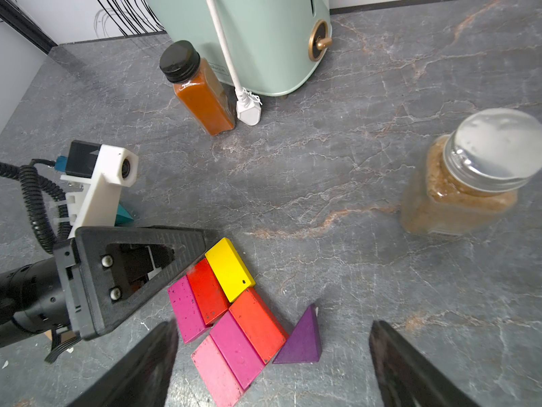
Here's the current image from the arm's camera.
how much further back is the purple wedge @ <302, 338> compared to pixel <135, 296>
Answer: About 41 mm.
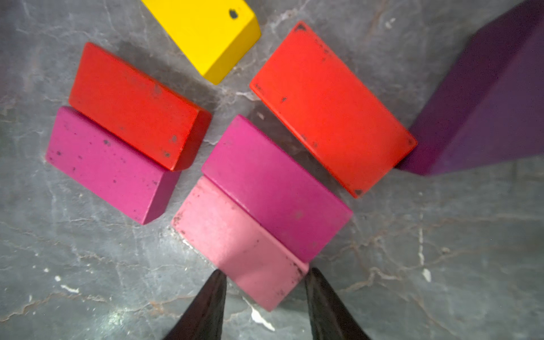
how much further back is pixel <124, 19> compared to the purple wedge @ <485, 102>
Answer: About 42 mm.
